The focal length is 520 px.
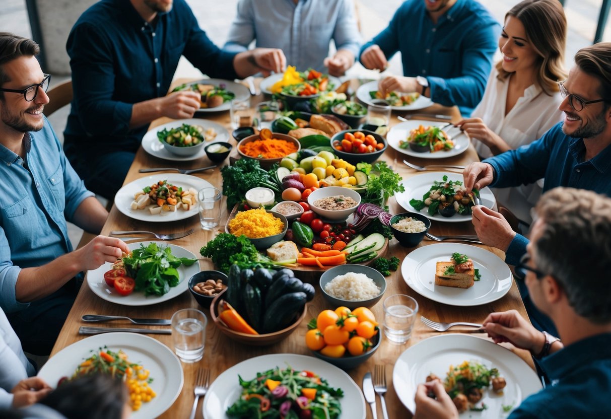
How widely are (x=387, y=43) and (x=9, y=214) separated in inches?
135

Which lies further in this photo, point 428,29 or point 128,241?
point 428,29

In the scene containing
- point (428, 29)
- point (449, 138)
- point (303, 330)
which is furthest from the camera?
point (428, 29)

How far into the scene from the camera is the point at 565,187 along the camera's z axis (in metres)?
2.74

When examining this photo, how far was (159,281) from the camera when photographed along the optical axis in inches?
80.6

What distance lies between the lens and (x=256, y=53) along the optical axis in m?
3.98

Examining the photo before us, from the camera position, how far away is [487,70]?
3.99 m

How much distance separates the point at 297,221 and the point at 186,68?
590 cm

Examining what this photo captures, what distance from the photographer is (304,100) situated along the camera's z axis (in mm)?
3590

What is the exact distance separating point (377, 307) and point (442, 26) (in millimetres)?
2926

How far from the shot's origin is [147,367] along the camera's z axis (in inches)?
68.0

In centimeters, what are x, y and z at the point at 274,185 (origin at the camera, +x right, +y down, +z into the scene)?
(-16, -13, 268)

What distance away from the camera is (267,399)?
152 cm

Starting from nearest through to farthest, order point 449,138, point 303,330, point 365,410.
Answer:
point 365,410 < point 303,330 < point 449,138

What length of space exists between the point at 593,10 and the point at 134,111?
7398 mm

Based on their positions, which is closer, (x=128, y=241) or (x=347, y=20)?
(x=128, y=241)

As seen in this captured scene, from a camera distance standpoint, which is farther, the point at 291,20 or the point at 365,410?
the point at 291,20

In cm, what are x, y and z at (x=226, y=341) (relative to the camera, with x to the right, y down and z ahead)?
(-28, 47, 187)

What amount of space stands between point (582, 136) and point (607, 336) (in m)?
1.35

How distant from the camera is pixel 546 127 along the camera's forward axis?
126 inches

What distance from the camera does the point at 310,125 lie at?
340 cm

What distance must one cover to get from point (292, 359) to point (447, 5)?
10.9 feet

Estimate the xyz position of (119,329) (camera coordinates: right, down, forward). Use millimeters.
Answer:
(-677, 435, 1893)
